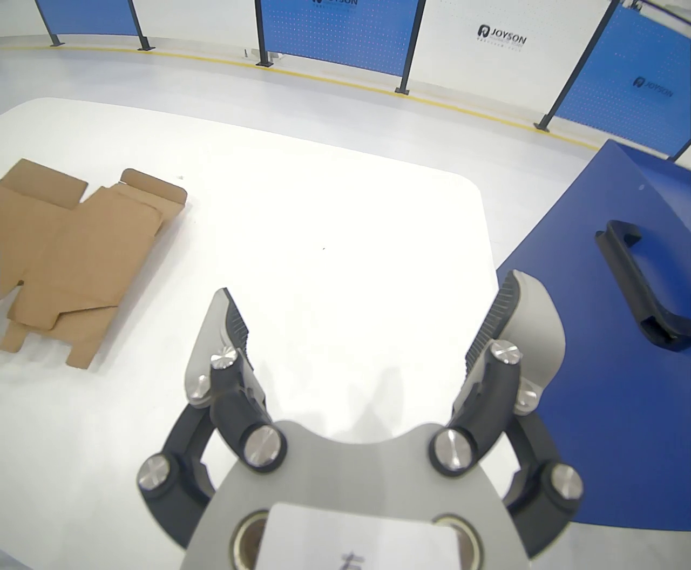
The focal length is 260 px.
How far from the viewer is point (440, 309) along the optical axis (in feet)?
0.984

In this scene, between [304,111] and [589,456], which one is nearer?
[589,456]

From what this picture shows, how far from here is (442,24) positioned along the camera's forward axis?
6.923 ft

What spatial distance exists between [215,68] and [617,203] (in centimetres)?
344.1

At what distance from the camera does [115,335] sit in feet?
0.729

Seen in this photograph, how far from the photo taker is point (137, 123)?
0.445 m

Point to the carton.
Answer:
[75, 249]

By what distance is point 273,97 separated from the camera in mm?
2218

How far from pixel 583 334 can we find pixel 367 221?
28.4 cm

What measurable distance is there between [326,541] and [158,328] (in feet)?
0.887

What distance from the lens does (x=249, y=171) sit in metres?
0.404

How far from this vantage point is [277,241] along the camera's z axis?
0.325 meters

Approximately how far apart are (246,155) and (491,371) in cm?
48.0

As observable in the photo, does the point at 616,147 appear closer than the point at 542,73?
Yes

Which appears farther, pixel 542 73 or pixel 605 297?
pixel 542 73

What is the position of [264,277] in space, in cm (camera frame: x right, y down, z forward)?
(-10.7, 0.8, 28.9)

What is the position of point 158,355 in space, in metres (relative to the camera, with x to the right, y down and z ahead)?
(-0.184, 0.078, 0.219)

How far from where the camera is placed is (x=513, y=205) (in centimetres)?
173.3
